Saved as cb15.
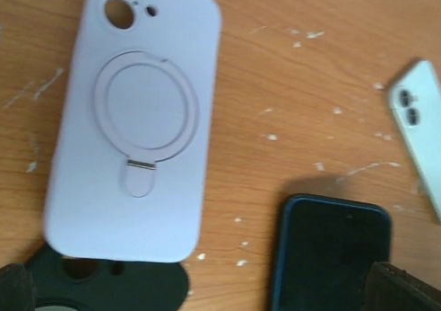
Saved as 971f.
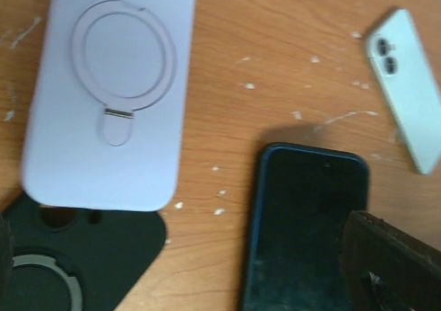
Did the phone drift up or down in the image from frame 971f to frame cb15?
down

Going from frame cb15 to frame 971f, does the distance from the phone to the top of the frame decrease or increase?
decrease

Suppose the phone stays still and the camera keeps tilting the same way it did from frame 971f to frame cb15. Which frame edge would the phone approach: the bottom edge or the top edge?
the bottom edge

